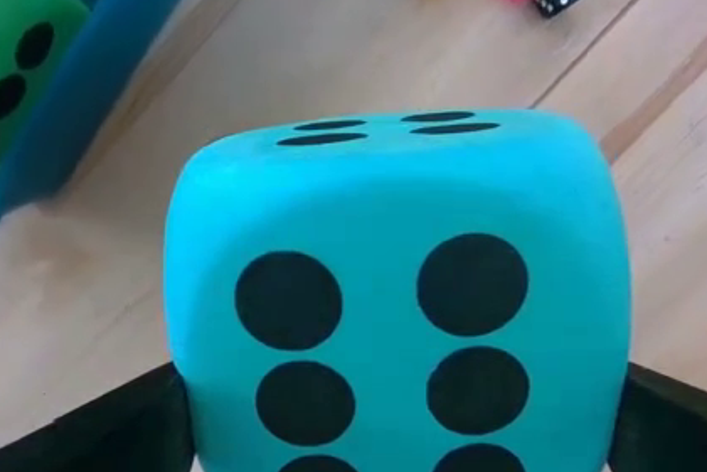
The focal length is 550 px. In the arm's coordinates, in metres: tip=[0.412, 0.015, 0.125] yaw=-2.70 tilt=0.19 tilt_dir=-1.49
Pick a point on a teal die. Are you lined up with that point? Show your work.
Teal die: at (399, 260)
Going straight down, the gripper lands at: (400, 375)
Offset right in the picture ≈ -0.003 m
Offset up in the picture ≈ 0.026 m
Picture right, in the arm's axes = (cos(yaw), sin(yaw)) = (cos(-2.70), sin(-2.70)) = (-0.904, -0.427)
Picture up, in the arm's axes = (-sin(yaw), cos(yaw)) = (0.427, -0.904)
Move = offset right × picture right + offset up × picture up = -0.003 × (-0.904, -0.427) + 0.026 × (0.427, -0.904) = (0.014, -0.022) m
Goal = tip + move = (0.412, 0.015) + (0.014, -0.022) = (0.426, -0.007) m
Distance to move = √(0.014² + (-0.022)²) = 0.026 m
Lined up (within 0.02 m)? 0.026 ≥ 0.02, so no
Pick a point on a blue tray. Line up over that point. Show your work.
Blue tray: at (127, 16)
Going straight down, the gripper lands at: (400, 375)
Offset right in the picture ≈ -0.080 m
Offset up in the picture ≈ 0.096 m
Picture right, in the arm's axes = (cos(yaw), sin(yaw)) = (cos(-2.70), sin(-2.70)) = (-0.904, -0.427)
Picture up, in the arm's axes = (-sin(yaw), cos(yaw)) = (0.427, -0.904)
Move = offset right × picture right + offset up × picture up = -0.080 × (-0.904, -0.427) + 0.096 × (0.427, -0.904) = (0.113, -0.053) m
Goal = tip + move = (0.412, 0.015) + (0.113, -0.053) = (0.525, -0.038) m
Distance to move = √(0.113² + (-0.053)²) = 0.125 m
Lined up already (within 0.02 m)? 0.125 ≥ 0.02, so no
